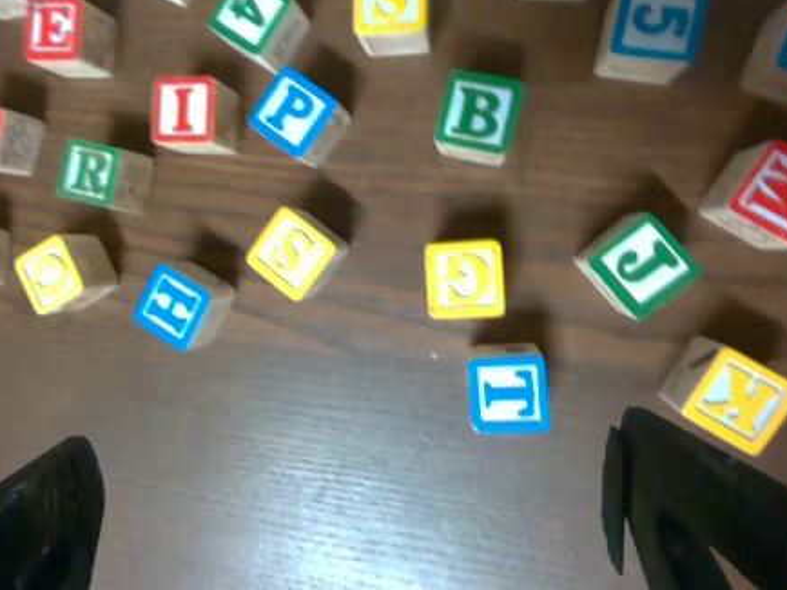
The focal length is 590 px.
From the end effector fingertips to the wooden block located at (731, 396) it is 18.9 centimetres.
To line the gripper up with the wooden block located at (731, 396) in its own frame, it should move 14.4 centimetres right and 6.4 centimetres down.
